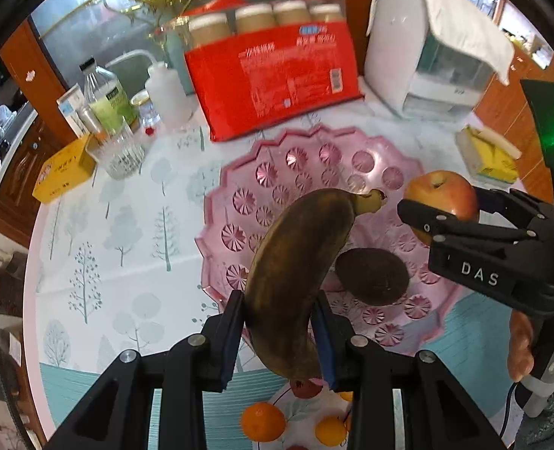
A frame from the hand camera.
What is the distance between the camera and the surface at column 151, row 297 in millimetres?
About 248 mm from the camera.
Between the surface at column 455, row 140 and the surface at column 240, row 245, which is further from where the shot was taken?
I think the surface at column 455, row 140.
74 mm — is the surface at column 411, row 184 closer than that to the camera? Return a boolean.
false
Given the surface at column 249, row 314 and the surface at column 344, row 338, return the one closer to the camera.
The surface at column 344, row 338.
